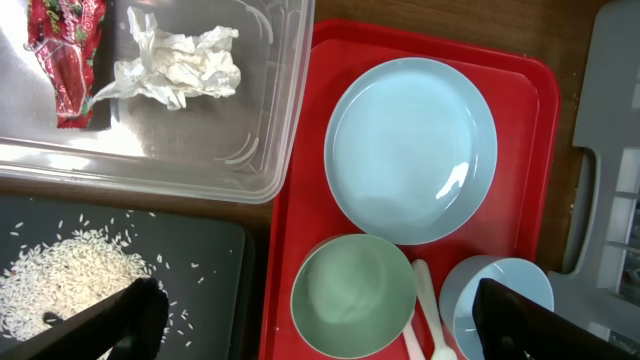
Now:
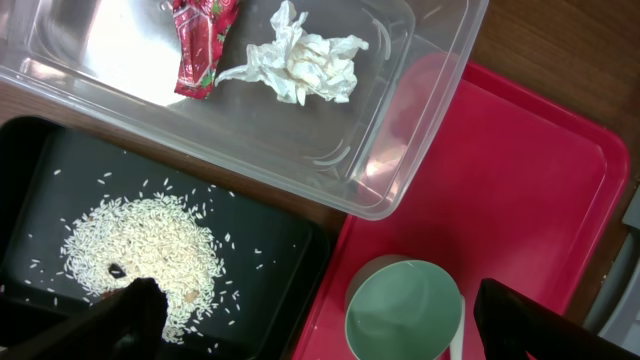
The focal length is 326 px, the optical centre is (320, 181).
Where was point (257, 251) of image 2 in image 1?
[194, 265]
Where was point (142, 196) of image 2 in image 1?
[61, 238]
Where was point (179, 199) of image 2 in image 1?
[99, 232]
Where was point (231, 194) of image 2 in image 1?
[152, 214]
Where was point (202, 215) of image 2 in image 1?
[127, 242]
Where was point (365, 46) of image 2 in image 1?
[235, 33]
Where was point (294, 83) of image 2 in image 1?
[171, 88]
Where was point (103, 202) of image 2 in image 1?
[22, 253]
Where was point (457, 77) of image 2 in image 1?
[308, 36]
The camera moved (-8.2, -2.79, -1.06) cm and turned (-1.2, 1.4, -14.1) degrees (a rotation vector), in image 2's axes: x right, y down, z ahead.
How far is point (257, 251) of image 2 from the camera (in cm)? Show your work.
Match in image 1: (194, 265)
Lens distortion: small
Without the rotation = (194, 265) rotated by (1.2, -1.4, 14.1) degrees = (169, 224)
Shift in x = 169 − 257 = -88 px
Pixels from centre = 169 − 320 = -151 px
Depth = (focal length × move right − pixels from centre × move ahead) / shift = (326 × (-8.2) − (-151) × (-1.06)) / (-88) = (-2673.2 − 160.06) / (-88) = -2833.26 / (-88) = 32.2 cm
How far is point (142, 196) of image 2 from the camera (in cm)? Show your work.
Match in image 1: (61, 238)
Lens distortion: small
Without the rotation = (61, 238) rotated by (1.2, -1.4, 14.1) degrees = (43, 165)
Shift in x = 43 − 142 = -99 px
Pixels from centre = 43 − 320 = -277 px
Depth = (focal length × move right − pixels from centre × move ahead) / shift = (326 × (-8.2) − (-277) × (-1.06)) / (-99) = (-2673.2 − 293.62) / (-99) = -2966.82 / (-99) = 30.0 cm
